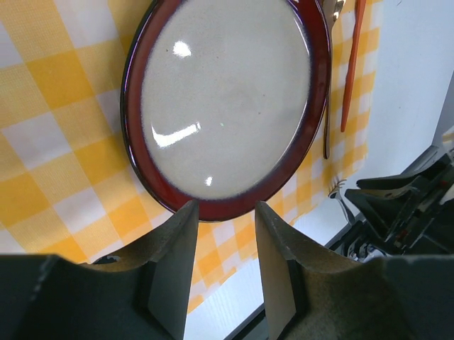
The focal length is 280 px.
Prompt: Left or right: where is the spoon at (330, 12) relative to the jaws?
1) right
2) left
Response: 1

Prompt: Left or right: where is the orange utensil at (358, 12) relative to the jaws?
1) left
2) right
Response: 2

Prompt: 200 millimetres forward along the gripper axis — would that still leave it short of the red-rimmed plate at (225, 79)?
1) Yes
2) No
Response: 2

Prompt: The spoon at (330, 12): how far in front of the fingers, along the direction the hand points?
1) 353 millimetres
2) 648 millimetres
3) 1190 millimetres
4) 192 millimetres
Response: 4

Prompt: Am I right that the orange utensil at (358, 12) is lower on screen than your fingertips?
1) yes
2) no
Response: 2

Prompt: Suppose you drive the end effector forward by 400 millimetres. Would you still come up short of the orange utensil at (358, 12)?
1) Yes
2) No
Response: 2

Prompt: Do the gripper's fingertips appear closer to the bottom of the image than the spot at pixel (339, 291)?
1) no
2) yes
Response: 1

